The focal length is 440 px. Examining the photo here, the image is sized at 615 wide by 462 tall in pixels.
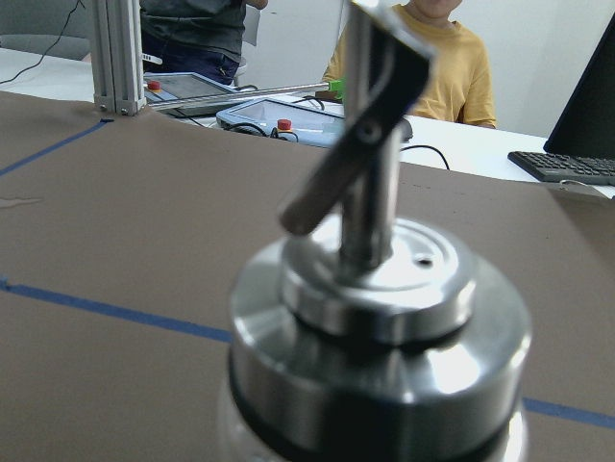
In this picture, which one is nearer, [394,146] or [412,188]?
[394,146]

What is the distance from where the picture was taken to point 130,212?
0.42 meters

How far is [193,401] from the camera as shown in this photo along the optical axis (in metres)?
0.25

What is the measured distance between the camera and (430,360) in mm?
116

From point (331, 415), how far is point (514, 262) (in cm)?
37.3

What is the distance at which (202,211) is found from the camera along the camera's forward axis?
17.32 inches

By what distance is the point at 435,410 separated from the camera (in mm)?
110

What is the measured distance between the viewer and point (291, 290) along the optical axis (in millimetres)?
125

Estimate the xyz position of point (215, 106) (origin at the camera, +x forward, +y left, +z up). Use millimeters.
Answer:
(1024, 214, 284)

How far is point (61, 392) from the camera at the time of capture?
0.24 meters

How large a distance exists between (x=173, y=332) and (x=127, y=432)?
7.5 centimetres

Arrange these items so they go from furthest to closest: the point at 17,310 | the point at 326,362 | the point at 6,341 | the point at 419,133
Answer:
the point at 419,133 > the point at 17,310 > the point at 6,341 > the point at 326,362

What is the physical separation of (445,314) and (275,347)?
46 millimetres

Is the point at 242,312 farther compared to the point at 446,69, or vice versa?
the point at 446,69

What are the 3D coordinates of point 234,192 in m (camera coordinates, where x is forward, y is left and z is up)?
(0.485, 0.081, 0.040)

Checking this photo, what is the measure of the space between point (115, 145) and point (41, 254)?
0.24m

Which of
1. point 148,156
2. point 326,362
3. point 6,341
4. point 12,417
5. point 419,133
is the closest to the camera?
point 326,362

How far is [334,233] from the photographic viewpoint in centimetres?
14.2

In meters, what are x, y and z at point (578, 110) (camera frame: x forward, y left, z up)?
(0.602, -0.366, 0.162)

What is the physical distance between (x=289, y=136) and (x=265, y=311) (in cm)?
68.9

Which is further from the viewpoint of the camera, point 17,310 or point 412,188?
point 412,188

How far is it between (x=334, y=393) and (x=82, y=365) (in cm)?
21.1

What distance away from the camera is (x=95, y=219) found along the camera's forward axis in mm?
402
